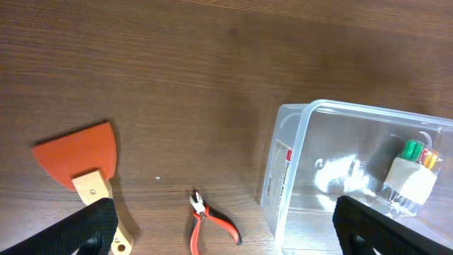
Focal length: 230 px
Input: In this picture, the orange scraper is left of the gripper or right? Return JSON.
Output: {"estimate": "left"}
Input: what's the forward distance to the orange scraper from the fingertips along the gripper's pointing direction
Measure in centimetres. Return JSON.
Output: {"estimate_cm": 17.3}
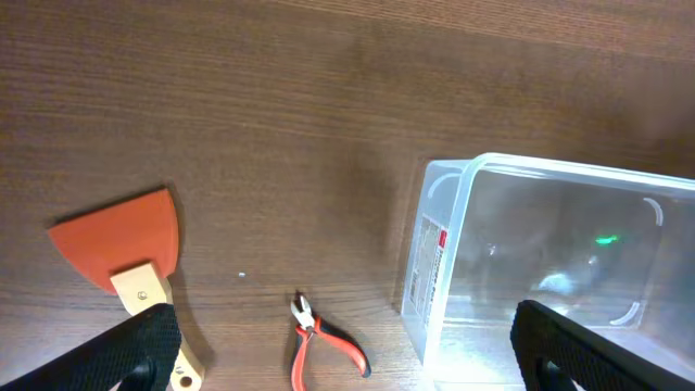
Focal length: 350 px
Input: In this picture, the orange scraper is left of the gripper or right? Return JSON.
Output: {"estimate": "left"}
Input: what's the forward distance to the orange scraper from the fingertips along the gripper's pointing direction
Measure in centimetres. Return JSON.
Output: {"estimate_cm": 17.3}
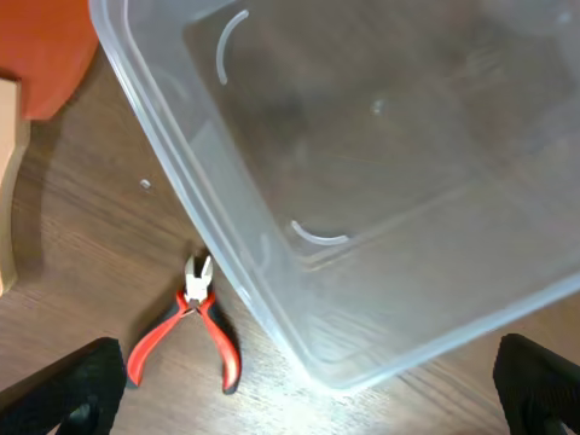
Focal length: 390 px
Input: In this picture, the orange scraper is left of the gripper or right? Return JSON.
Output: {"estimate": "left"}
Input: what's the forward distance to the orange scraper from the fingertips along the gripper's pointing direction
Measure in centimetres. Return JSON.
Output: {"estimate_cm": 13.1}
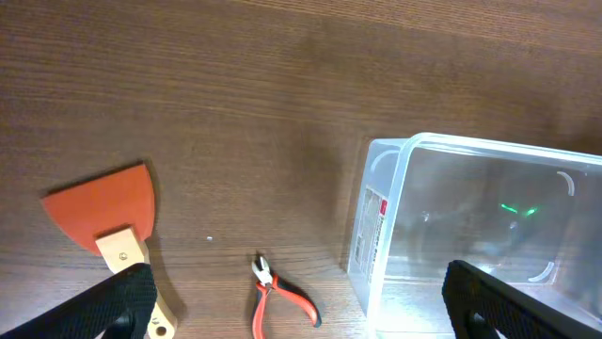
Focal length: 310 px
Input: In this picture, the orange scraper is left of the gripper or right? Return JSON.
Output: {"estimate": "left"}
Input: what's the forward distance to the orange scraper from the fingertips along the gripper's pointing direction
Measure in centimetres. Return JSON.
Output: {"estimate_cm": 17.2}
